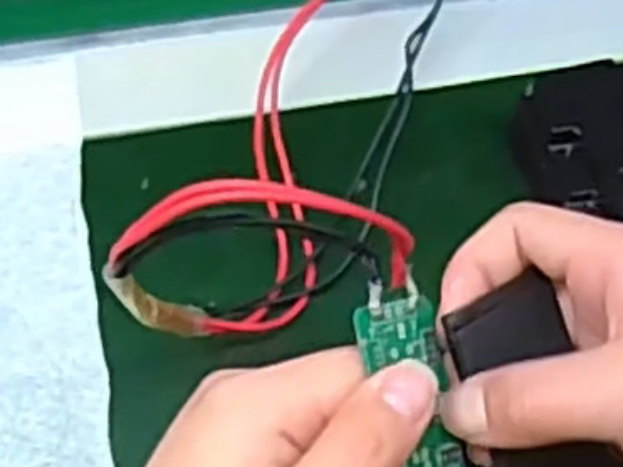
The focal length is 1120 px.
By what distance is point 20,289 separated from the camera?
36.0 cm

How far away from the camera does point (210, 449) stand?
0.257 m

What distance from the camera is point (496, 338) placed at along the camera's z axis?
294mm

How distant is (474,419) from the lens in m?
0.269

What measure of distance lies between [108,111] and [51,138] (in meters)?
0.022

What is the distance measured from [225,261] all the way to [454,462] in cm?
12.0

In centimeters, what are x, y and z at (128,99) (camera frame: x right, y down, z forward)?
(-6.6, -4.8, 40.1)

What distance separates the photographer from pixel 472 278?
294 millimetres

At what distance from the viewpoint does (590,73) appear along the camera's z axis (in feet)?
1.238

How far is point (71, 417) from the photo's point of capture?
334 mm

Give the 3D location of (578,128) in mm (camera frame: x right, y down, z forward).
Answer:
(86, -34, 362)

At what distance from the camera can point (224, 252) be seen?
1.205 feet

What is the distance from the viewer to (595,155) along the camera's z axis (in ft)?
1.188

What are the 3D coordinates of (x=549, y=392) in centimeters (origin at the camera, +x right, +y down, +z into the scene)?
(5.4, 3.6, 25.3)

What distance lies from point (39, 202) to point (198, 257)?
0.061 m
